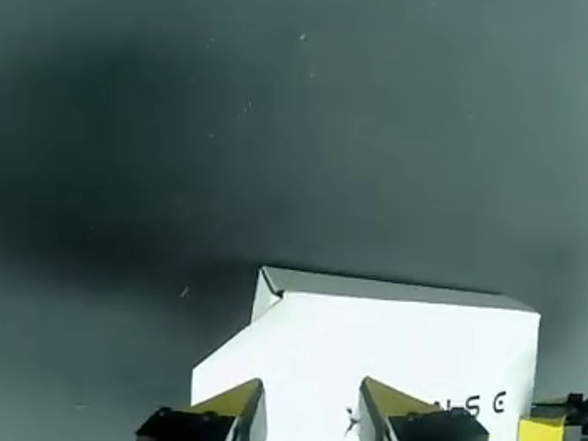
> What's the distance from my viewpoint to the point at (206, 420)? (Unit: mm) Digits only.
81
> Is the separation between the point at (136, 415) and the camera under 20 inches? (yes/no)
yes
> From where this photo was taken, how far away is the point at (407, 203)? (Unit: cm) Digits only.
21.2
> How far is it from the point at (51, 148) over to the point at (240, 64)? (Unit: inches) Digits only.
4.4
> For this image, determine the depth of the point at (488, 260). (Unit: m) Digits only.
0.236
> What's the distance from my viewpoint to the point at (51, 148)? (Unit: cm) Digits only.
15.8
